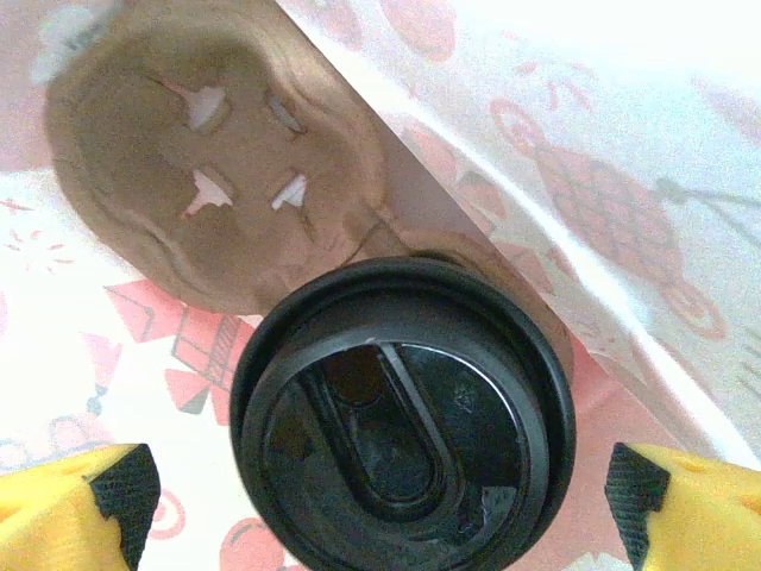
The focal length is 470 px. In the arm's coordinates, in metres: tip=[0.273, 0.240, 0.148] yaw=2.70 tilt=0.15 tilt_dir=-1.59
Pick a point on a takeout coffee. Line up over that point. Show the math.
Takeout coffee: at (404, 416)
Going straight down, the gripper lands at: (387, 417)
Gap right in the picture ≈ 0.004 m
Gap up in the picture ≈ 0.000 m
Picture right, in the arm's axes = (cos(yaw), sin(yaw)) = (cos(2.70), sin(2.70)) = (-0.904, 0.427)
Picture up, in the arm's axes = (-sin(yaw), cos(yaw)) = (-0.427, -0.904)
Move = gap right × picture right + gap up × picture up = 0.004 × (-0.904, 0.427) + 0.000 × (-0.427, -0.904) = (-0.004, 0.002) m
New position = tip + move = (0.273, 0.240) + (-0.004, 0.002) = (0.269, 0.242) m
Length of the move = √((-0.004)² + 0.002²) = 0.004 m
Lined up to begin with (within 0.02 m)? 0.004 < 0.02, so yes
